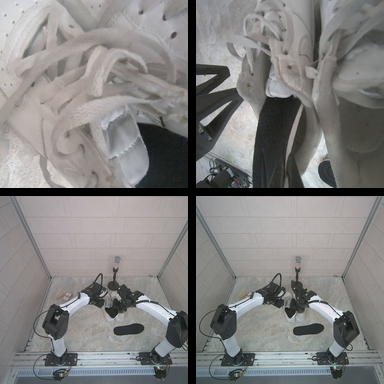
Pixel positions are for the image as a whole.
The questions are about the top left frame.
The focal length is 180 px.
Q1. Could you estimate how far the spot at (105, 8) is from the camera?
(a) 141 mm
(b) 298 mm
(c) 633 mm
A1. a

Q2. Give the 3D distance separating the spot at (144, 28) and the spot at (98, 22).
(a) 58 mm
(b) 36 mm
A2. b

Q3. Find the depth of the spot at (25, 24).
(a) 86 mm
(b) 129 mm
A3. b

Q4. need distance the spot at (43, 71) to the spot at (105, 8)
(a) 658 mm
(b) 303 mm
(c) 64 mm
(d) 140 mm
A4. c

Q5. Where along the depth axis is the spot at (43, 71), counting from the camera?
(a) 116 mm
(b) 45 mm
(c) 185 mm
(d) 72 mm
A5. a

Q6. Am I right that the spot at (41, 174) is closer to the camera than the spot at (22, 100), or not?
(a) No
(b) Yes
A6. a

